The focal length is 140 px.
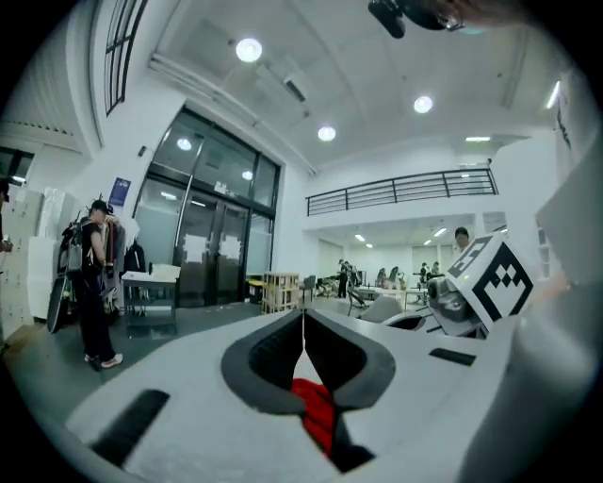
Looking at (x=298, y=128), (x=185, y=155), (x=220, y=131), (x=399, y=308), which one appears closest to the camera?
(x=399, y=308)

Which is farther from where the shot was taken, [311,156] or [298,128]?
[311,156]

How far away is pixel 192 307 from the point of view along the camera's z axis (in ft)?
7.956

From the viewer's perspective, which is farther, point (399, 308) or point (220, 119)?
point (220, 119)

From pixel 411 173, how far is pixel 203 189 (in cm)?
551.7

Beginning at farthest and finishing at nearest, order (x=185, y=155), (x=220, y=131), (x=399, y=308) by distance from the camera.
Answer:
(x=220, y=131) > (x=185, y=155) > (x=399, y=308)

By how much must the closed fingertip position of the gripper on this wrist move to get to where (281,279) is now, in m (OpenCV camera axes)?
(-0.393, 0.686, 2.529)

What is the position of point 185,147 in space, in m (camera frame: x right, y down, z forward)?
(-2.615, -2.100, 2.324)

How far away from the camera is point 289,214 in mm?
4587

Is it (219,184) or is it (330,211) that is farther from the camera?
(330,211)

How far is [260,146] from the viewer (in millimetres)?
3821

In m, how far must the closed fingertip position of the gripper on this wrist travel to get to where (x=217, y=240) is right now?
3.534

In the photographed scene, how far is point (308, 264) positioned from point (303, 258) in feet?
1.176

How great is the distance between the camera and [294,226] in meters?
4.737

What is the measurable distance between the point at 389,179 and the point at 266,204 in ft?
12.699

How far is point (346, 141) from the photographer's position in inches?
165.52

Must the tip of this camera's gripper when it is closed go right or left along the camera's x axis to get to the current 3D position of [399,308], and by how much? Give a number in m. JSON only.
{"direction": "right", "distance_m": 0.933}

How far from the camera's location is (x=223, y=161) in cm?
316.1

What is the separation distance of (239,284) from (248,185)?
108.28 inches

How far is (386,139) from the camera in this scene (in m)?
3.723

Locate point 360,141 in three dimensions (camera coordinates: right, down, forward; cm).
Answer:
(200.7, -337.9, 408.9)

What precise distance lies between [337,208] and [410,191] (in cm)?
229.4

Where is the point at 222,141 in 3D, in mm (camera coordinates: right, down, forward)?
(-2113, -2687, 3081)

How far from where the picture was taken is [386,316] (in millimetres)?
1158

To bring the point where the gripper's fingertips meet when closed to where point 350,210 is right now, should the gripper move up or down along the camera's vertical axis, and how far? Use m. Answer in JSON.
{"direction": "up", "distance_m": 0.988}

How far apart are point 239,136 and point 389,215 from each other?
4792mm

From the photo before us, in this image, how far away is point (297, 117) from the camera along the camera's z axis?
348.1 cm
